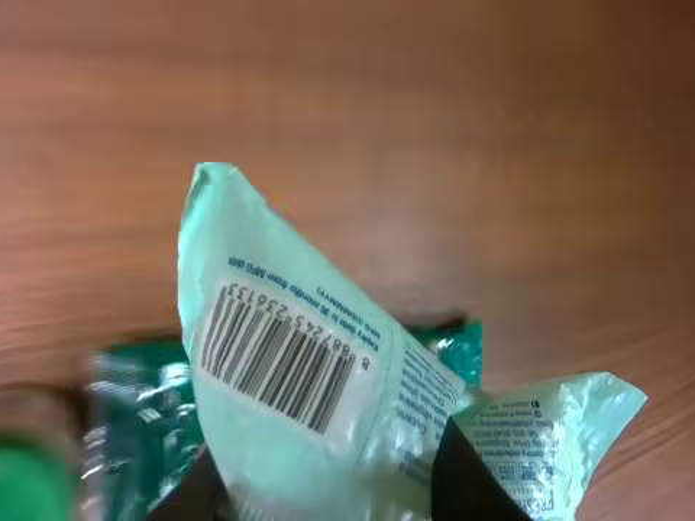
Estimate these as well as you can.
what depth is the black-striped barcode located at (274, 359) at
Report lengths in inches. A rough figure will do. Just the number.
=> 3
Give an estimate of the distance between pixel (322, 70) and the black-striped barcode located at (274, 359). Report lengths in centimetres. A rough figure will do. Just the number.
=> 30
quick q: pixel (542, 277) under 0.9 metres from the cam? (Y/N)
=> Y
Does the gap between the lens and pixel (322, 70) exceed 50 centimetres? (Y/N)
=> N
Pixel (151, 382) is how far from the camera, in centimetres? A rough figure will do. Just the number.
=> 28
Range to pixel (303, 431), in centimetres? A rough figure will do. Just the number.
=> 7
